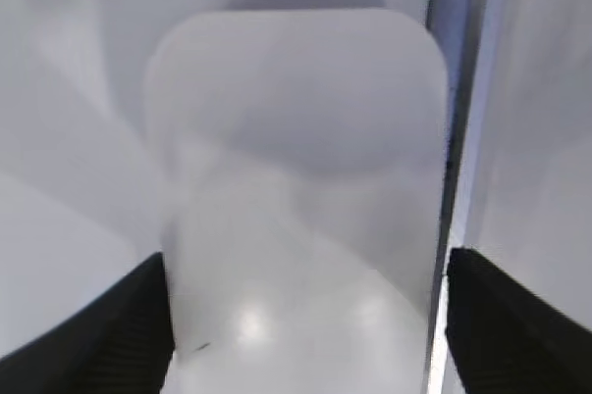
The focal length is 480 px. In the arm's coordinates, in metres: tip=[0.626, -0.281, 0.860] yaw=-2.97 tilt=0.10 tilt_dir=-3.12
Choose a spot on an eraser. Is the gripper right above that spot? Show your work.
Eraser: at (299, 208)
Where the gripper would land: (311, 280)
Error right in the image ~ -0.003 m
Error up in the image ~ 0.020 m
Image right, in the arm's axes = (cos(yaw), sin(yaw)) = (cos(-2.97), sin(-2.97)) = (-0.985, -0.171)
Image up, in the arm's axes = (-sin(yaw), cos(yaw)) = (0.171, -0.985)
Move = error right * image right + error up * image up = -0.003 * (-0.985, -0.171) + 0.020 * (0.171, -0.985) = (0.006, -0.019) m
Goal = tip + move = (0.626, -0.281) + (0.006, -0.019) = (0.632, -0.300) m
Length of the move = sqrt(0.006**2 + (-0.019)**2) = 0.01992 m
Lined up (within 0.02 m)? 0.01992 < 0.02, so yes
